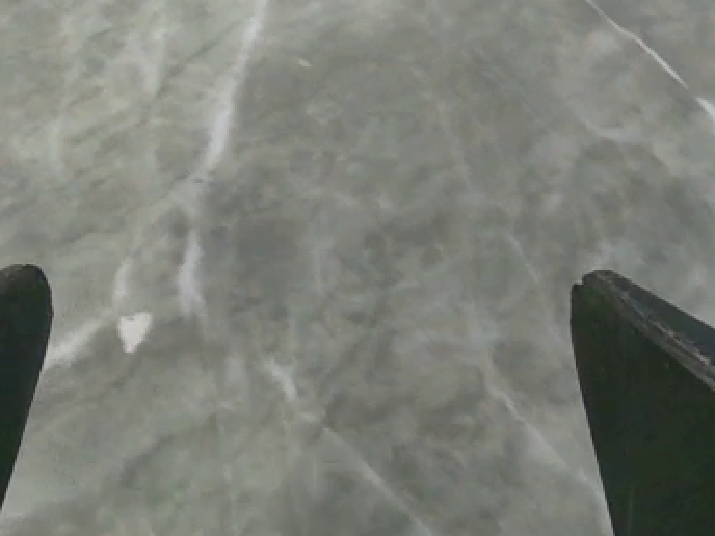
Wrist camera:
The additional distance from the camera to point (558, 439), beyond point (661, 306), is 85 mm.
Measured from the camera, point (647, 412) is 114 mm away.
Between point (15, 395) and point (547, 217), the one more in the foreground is point (15, 395).
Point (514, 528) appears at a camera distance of 197 mm.
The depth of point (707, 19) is 245 mm.
